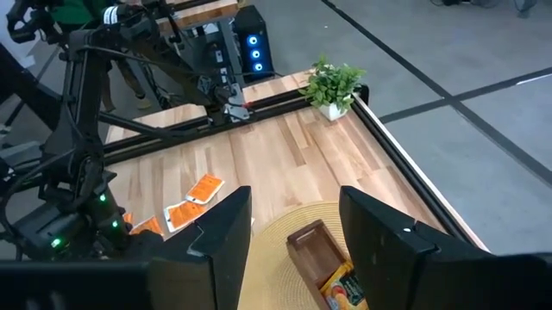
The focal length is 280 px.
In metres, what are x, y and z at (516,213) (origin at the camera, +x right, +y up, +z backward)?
(1.212, -0.303, -1.382)

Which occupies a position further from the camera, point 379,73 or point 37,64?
point 37,64

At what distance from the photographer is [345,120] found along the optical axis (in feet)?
2.478

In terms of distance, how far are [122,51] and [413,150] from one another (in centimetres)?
171.0

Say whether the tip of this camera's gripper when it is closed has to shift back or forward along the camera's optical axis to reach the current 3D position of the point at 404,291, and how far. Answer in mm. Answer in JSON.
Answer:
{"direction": "back", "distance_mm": 45}

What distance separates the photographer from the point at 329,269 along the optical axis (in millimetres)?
487

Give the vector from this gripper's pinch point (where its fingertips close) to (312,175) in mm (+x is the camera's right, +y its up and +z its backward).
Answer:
(79, -33, -537)

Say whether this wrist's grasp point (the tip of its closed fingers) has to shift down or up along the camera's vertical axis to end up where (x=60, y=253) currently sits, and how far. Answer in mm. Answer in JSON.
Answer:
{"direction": "down", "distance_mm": 121}

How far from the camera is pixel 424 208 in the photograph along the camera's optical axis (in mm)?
546

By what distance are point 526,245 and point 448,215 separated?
3.860ft

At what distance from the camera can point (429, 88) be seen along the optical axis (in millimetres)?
2129

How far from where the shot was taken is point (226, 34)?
1876 mm

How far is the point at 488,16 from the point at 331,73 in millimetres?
3091

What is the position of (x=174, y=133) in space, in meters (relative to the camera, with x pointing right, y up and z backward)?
(-0.276, 0.052, -0.777)

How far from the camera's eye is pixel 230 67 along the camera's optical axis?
2.233 meters

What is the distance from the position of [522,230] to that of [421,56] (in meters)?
1.655

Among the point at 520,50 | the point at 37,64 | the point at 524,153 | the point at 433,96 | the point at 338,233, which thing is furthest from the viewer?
the point at 37,64

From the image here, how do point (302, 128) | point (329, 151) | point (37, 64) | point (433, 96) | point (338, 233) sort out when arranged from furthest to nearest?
point (37, 64) → point (433, 96) → point (302, 128) → point (329, 151) → point (338, 233)

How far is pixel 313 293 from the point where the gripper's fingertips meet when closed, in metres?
0.413

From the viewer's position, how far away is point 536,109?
71.60 inches

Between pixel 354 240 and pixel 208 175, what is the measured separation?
62.9cm

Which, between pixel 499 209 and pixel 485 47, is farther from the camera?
pixel 485 47

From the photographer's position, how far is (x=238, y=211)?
8.2 centimetres

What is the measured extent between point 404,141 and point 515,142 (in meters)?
0.632

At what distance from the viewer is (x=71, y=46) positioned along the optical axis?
41.7 cm

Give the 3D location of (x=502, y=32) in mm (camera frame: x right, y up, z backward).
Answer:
(2073, 1093, -2507)
